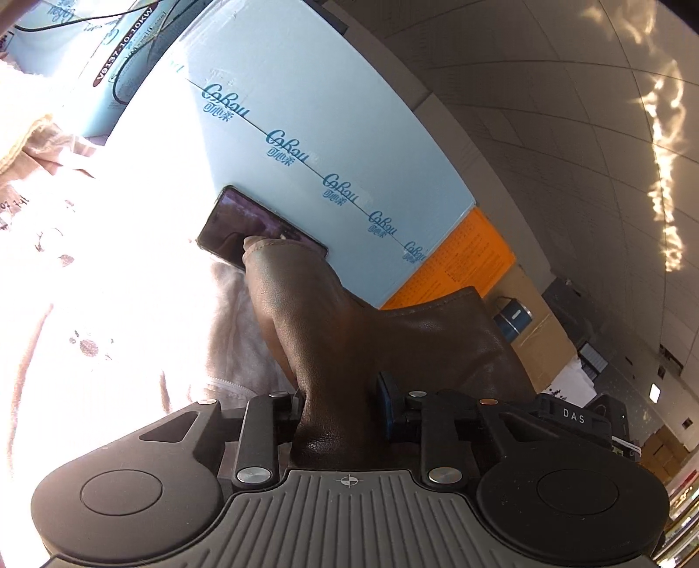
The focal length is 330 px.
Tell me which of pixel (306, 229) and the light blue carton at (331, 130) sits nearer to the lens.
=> light blue carton at (331, 130)
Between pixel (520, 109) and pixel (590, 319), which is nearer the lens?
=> pixel (520, 109)
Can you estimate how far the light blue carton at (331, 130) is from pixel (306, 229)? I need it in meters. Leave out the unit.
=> 0.12
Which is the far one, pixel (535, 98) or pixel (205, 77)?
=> pixel (535, 98)
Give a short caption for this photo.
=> Gripper by a brown flexible item and boxes
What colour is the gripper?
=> The gripper is black.
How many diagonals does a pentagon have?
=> Five diagonals
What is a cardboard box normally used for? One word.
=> Storage
